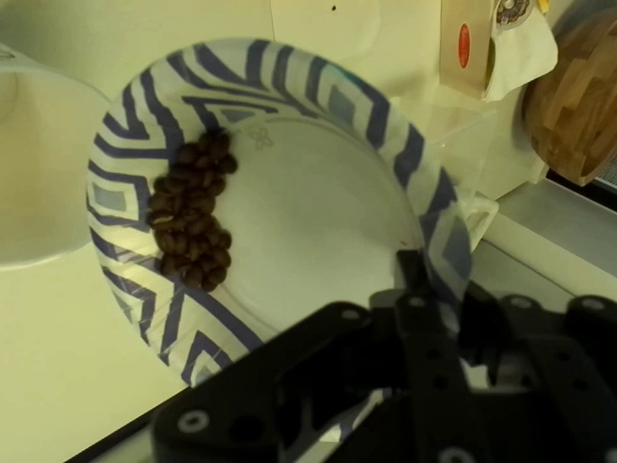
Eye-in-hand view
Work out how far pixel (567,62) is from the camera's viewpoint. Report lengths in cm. 69.0 cm.
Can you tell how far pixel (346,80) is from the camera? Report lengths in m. 0.123 m.
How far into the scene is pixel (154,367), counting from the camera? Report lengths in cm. 50.0 cm.
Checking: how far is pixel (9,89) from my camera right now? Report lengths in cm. 27.0 cm.
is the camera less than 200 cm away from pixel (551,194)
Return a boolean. True
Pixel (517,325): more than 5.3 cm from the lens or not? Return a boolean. True
